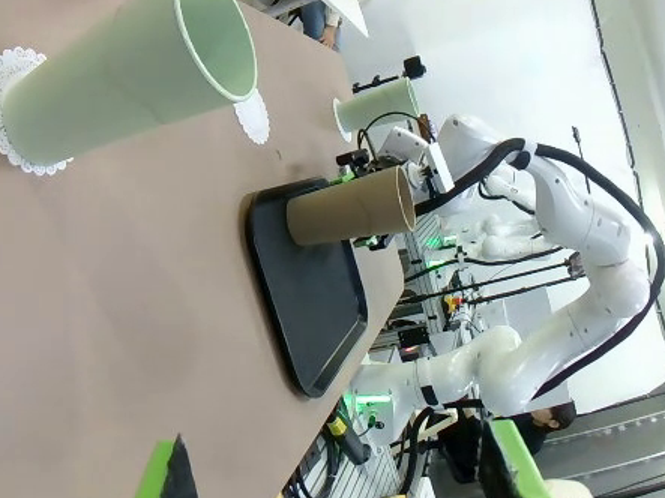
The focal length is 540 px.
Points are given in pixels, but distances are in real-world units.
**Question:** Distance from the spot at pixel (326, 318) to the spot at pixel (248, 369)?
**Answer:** 27.1cm

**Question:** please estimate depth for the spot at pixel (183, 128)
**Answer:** 55.6cm

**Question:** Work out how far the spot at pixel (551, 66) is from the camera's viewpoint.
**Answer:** 340.3cm

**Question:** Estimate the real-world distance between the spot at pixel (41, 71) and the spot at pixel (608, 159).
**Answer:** 390.4cm

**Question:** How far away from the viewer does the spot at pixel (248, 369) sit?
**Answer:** 55.5cm

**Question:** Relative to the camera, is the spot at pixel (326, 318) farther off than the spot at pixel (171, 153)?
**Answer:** yes

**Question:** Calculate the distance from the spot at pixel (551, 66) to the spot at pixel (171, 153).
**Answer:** 352.7cm

